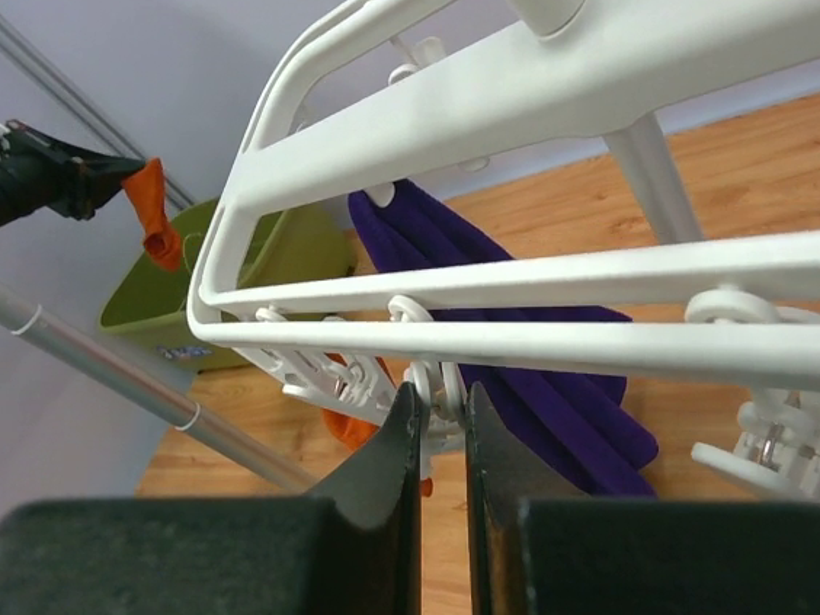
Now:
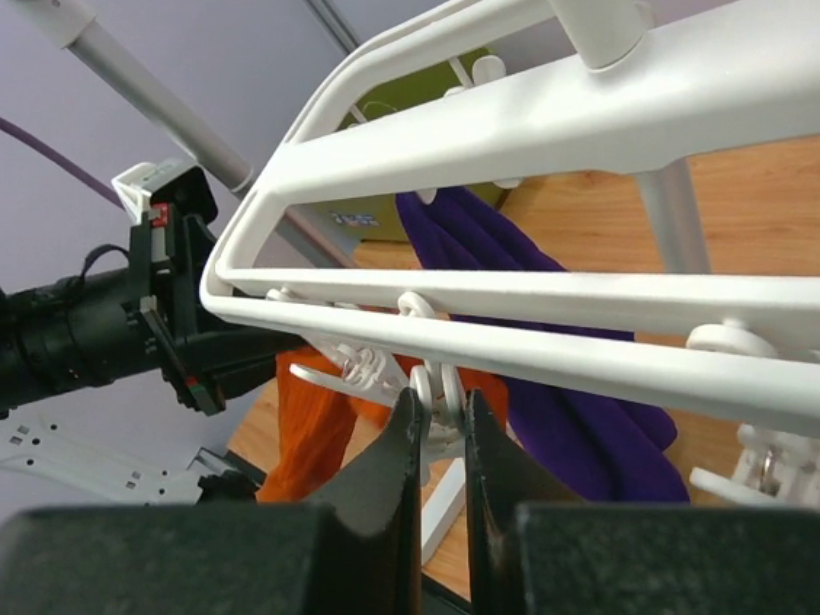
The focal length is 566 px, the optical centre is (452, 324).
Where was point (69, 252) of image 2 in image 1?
out of view
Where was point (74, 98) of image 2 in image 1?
out of view
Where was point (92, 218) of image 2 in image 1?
out of view
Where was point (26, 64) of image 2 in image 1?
out of view
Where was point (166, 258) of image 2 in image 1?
out of view
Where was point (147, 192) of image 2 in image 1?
out of view
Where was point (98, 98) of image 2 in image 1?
out of view
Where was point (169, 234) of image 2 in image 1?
out of view
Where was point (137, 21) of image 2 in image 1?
out of view
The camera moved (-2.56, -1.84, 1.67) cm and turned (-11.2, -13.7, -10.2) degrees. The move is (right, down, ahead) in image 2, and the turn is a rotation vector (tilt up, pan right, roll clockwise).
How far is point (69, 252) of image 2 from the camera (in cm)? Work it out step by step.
In image 1: out of view, so can't triangulate
Depth by eye ≈ 75.3 cm
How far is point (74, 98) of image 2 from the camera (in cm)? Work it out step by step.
In image 1: out of view, so can't triangulate
Depth by eye ≈ 73.9 cm
